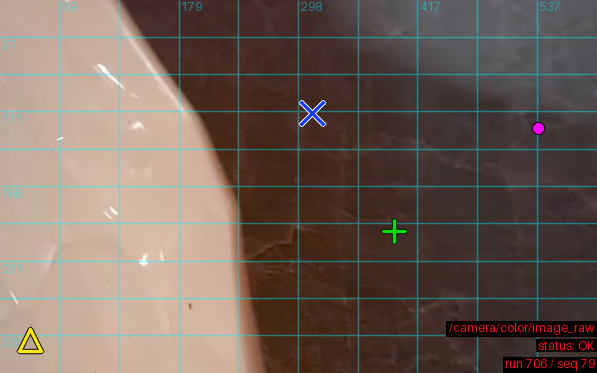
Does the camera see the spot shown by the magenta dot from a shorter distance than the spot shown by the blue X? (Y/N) Y
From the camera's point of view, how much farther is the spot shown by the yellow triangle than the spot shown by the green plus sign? 7.5 centimetres
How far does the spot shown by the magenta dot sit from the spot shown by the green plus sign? 3.9 centimetres
